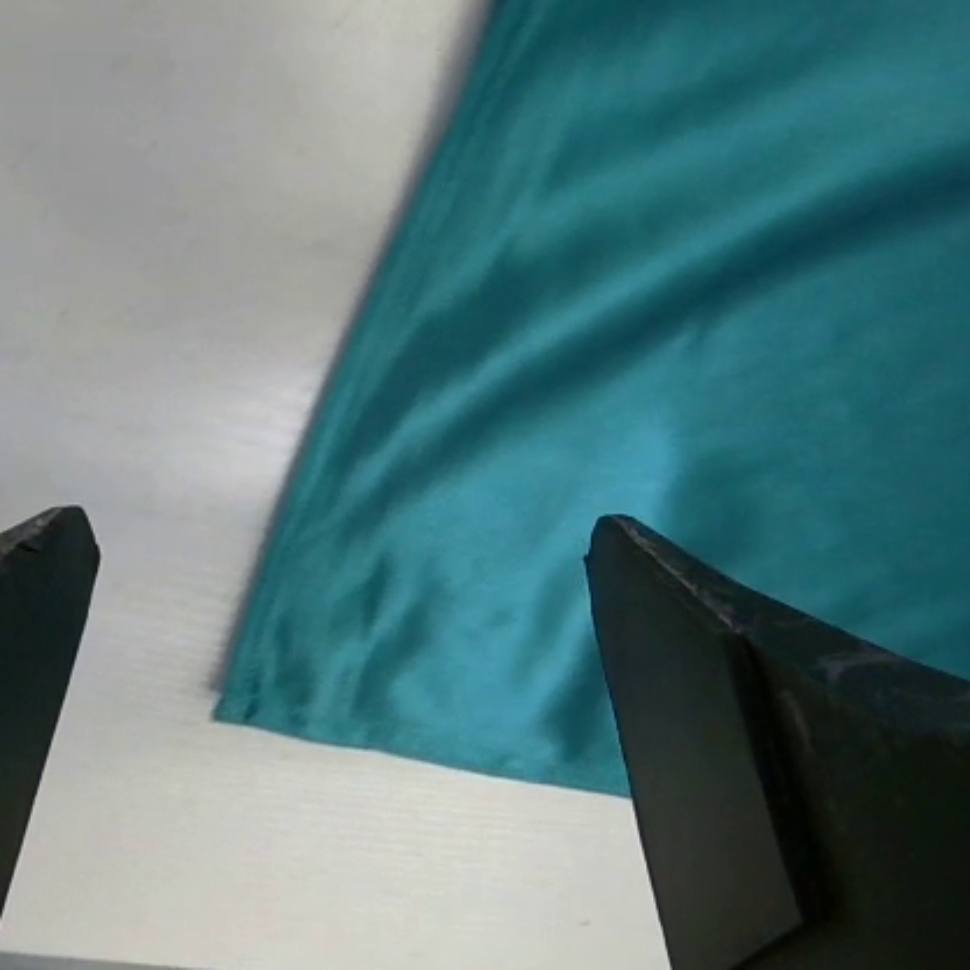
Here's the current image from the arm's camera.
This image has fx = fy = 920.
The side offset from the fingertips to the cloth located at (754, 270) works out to 9.4 cm to the right.
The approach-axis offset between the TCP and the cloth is 8.1 cm.
